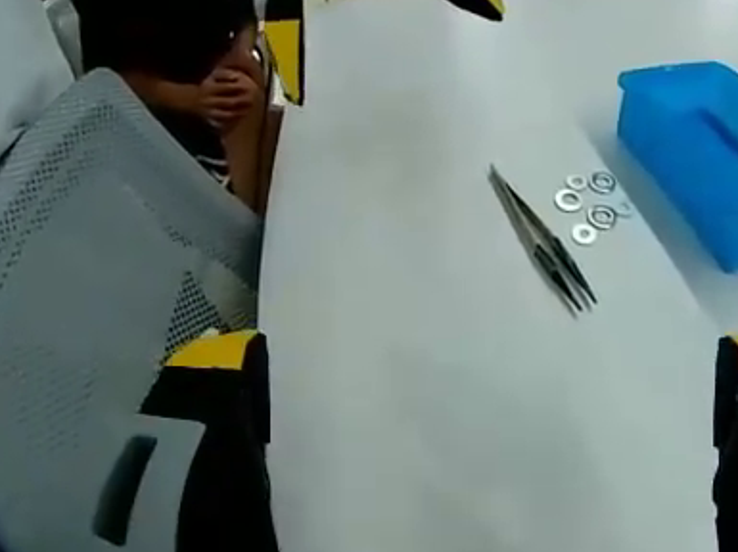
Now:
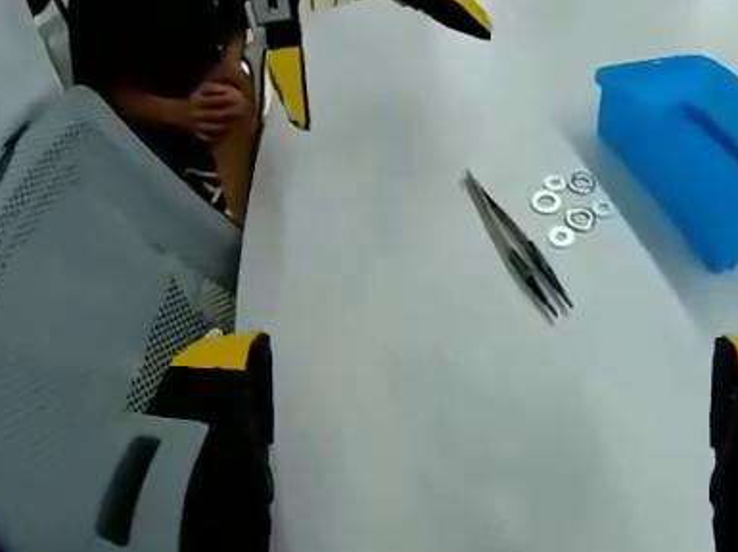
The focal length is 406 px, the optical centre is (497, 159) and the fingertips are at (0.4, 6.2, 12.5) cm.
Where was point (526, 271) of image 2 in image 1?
[551, 266]
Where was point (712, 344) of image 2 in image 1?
[715, 343]
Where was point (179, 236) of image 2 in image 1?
[199, 225]
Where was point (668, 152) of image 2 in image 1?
[688, 156]
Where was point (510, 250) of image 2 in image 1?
[536, 245]
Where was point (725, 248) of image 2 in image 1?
[737, 250]
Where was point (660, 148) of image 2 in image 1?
[677, 152]
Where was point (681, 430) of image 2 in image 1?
[684, 430]
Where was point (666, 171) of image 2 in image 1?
[685, 174]
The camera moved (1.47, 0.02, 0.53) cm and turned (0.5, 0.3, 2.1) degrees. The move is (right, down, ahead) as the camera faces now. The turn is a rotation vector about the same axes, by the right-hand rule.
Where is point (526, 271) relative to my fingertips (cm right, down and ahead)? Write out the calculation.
Match in image 1: (551, 266)
Lens distortion: small
Without the rotation = (551, 266) rotated by (-0.5, -0.3, -2.1) degrees = (553, 268)
Shift in x = 553 - 526 = 27 px
Pixels from centre = 553 - 497 = 56 px
Depth = (focal length × move right - pixels from centre × move ahead) / shift = (406 × 1.47 - 56 × 0.53) / 27 = (596.82 - 29.68) / 27 = 567.14 / 27 = 21.0 cm
Right of the camera ≈ 1.6 cm
Down from the camera ≈ 6.0 cm
Offset = (right, down, depth) - fingertips = (1.6, 6.0, 21.0) - (0.4, 6.2, 12.5) = (1.2, -0.2, 8.5) cm
Would the fingertips close on that exact spot? no
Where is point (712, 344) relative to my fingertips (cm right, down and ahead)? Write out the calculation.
Match in image 1: (715, 343)
Lens distortion: too large to triangulate
Estimated depth ≈ 17.4 cm
Right of the camera ≈ 11.2 cm
Down from the camera ≈ 9.6 cm
Offset = (right, down, depth) - fingertips = (11.2, 9.6, 17.4) - (0.4, 6.2, 12.5) = (10.8, 3.4, 4.9) cm
Would the fingertips close on that exact spot? no
